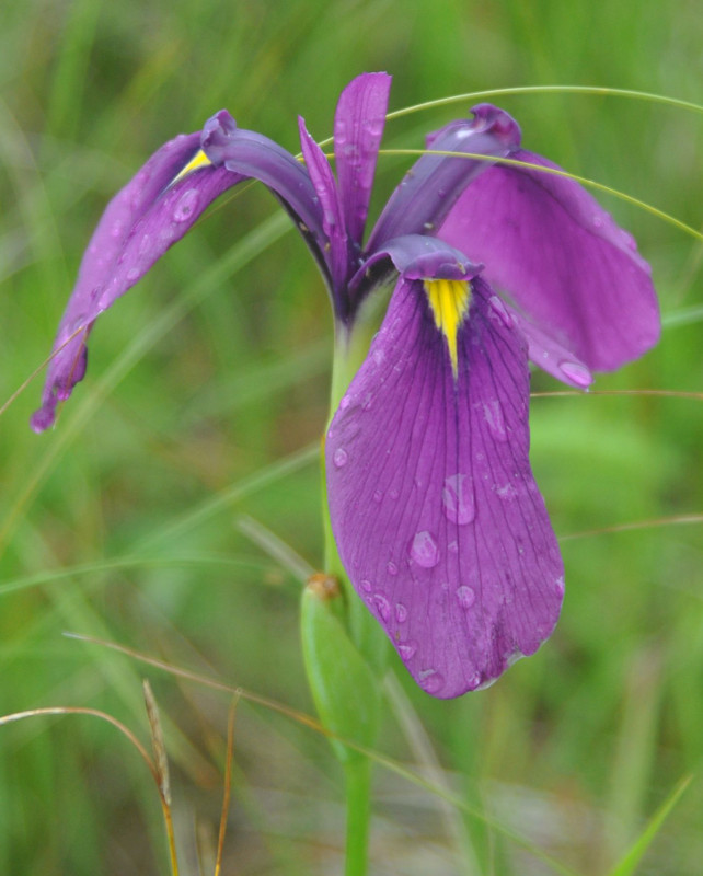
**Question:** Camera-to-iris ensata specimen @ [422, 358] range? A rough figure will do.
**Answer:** about 252 mm

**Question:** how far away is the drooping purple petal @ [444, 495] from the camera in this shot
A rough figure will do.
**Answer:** about 244 mm

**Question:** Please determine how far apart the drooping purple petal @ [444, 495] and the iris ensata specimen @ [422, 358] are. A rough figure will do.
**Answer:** about 24 mm

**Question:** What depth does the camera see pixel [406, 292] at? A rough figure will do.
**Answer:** about 256 mm

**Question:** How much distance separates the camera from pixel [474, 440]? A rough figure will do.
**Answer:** about 246 mm

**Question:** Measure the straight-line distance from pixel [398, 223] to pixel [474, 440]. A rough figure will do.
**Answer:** about 51 mm

